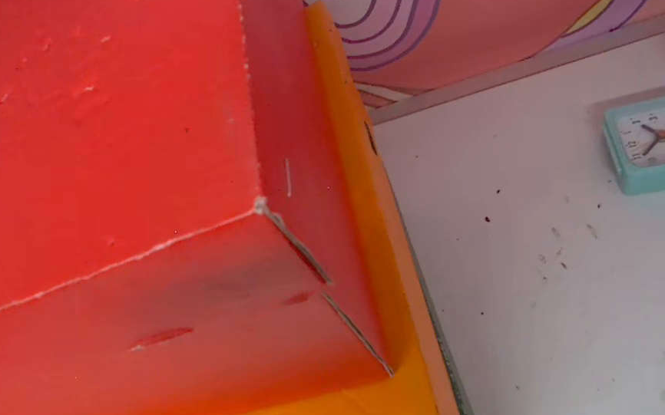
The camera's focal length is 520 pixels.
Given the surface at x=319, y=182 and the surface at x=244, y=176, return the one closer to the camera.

the surface at x=244, y=176

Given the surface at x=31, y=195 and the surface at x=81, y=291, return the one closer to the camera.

the surface at x=81, y=291

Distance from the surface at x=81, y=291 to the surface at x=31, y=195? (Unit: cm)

4.5 cm

